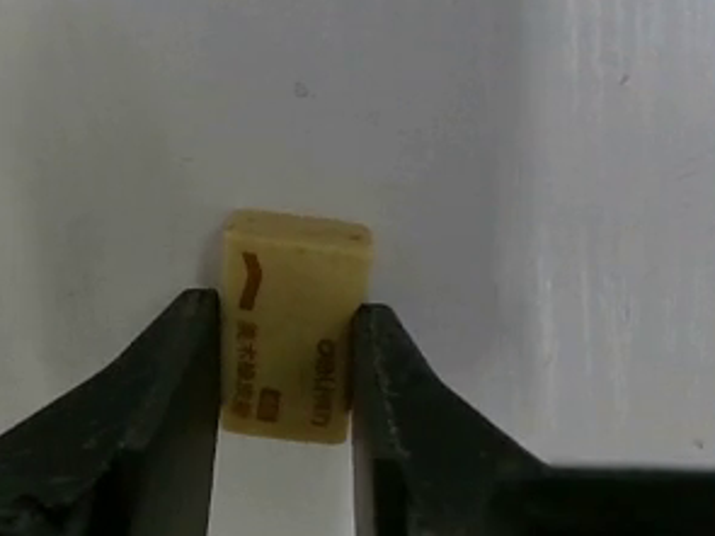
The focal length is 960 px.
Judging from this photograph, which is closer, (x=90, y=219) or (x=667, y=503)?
(x=667, y=503)

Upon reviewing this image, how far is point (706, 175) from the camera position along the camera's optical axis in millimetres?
147

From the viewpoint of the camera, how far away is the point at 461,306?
15.4 cm

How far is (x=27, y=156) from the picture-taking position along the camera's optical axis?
143 millimetres

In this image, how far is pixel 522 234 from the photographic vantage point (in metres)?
0.150

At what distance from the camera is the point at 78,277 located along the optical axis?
5.93 inches

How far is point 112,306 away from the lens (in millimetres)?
152

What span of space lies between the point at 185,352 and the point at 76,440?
29mm

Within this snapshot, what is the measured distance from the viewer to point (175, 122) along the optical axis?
14.2 cm

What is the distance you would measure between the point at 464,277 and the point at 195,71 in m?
0.053

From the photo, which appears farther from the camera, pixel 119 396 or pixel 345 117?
pixel 345 117

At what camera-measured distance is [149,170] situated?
0.144 metres

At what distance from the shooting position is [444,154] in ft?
0.475

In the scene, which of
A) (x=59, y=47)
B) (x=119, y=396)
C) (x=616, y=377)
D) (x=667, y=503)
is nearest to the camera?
(x=667, y=503)

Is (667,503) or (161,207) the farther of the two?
(161,207)

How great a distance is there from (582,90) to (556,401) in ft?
0.171

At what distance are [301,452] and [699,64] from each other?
0.089 metres

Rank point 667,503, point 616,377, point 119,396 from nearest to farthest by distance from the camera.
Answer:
point 667,503
point 119,396
point 616,377

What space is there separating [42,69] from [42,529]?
9.6 cm

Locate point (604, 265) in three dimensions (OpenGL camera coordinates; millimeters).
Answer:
(39, 1, -153)

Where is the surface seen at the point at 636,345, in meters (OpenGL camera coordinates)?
(0.045, -0.013, -0.158)

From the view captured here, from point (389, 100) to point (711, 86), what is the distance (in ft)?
0.158

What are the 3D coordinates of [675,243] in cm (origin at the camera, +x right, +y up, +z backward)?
(5.0, 0.4, -15.2)
